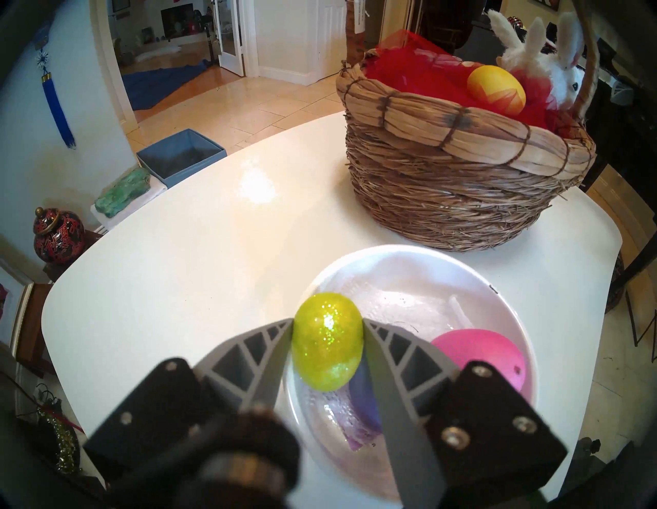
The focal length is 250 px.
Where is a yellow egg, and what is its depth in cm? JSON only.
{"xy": [493, 85], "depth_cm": 17.3}
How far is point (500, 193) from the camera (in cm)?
16.2
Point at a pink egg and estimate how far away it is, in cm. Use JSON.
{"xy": [464, 345], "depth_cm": 11.6}
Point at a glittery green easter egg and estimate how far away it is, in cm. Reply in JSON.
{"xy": [327, 334], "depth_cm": 10.5}
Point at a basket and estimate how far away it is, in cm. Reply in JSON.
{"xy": [450, 175], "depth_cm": 16.1}
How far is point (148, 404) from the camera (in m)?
0.057
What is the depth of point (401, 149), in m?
0.163
